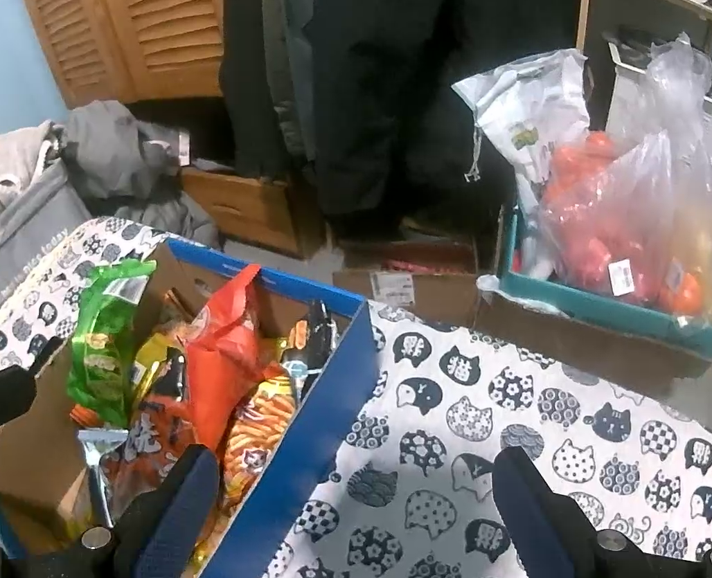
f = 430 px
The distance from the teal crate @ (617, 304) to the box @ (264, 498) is 43.4 cm.
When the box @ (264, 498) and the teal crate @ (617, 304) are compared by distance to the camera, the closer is the box.
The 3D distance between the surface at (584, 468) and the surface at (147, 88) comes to 103.1 cm.
